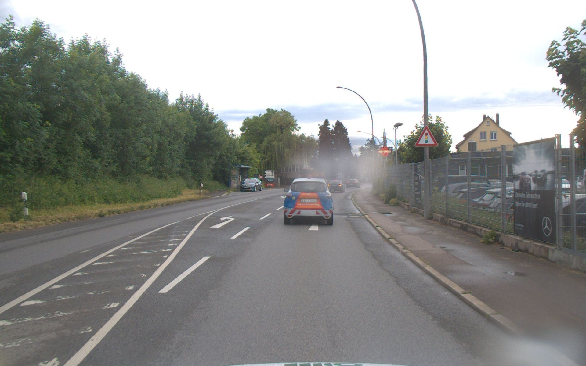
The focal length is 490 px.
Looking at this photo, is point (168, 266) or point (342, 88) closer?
point (168, 266)

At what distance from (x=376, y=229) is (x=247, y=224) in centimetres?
426

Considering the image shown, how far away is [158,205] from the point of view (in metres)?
26.1

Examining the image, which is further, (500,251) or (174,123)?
(174,123)

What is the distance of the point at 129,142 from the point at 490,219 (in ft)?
73.9

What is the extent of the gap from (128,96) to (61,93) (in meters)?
7.82

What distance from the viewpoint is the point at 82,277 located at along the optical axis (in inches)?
294

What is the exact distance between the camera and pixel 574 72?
1086cm

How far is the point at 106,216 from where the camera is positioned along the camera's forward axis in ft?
65.0

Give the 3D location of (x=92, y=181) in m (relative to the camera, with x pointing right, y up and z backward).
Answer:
(-10.19, -0.04, -24.51)

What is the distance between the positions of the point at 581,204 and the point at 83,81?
19825 mm

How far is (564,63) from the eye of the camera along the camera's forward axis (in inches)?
435

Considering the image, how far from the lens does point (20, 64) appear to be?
1804cm

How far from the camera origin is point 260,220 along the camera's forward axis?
17.8 metres

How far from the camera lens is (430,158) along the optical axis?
31.3 meters

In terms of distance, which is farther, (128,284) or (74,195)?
(74,195)

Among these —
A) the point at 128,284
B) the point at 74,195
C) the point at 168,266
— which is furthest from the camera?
the point at 74,195

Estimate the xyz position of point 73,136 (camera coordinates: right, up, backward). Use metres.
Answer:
(-10.51, 1.94, -23.06)

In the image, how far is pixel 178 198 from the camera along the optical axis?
101ft

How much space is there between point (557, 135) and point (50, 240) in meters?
11.5

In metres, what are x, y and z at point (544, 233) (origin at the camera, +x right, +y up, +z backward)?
(4.58, -0.95, -9.15)

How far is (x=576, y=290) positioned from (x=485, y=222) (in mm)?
6225

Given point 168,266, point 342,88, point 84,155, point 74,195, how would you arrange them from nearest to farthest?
point 168,266
point 74,195
point 84,155
point 342,88
